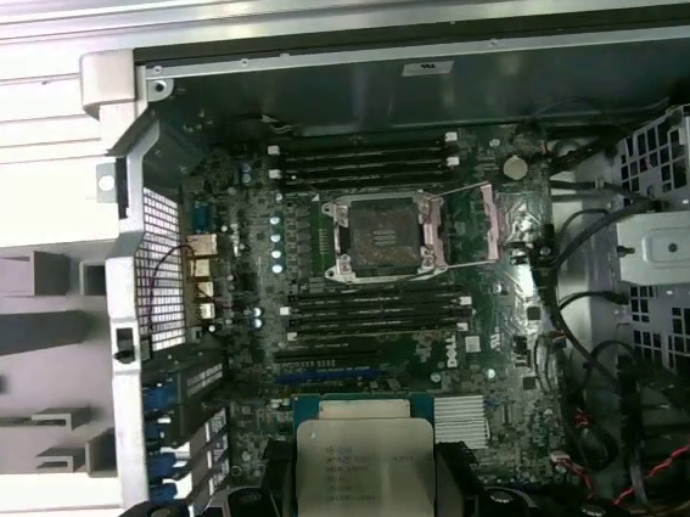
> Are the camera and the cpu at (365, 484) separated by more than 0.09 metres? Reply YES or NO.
YES
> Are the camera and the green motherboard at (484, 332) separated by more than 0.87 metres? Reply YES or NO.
NO
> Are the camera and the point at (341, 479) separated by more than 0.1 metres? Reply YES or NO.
YES
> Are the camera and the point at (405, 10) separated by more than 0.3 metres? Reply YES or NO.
YES
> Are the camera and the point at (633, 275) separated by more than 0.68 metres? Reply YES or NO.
NO
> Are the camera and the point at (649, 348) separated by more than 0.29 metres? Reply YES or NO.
YES
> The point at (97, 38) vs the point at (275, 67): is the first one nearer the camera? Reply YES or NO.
NO
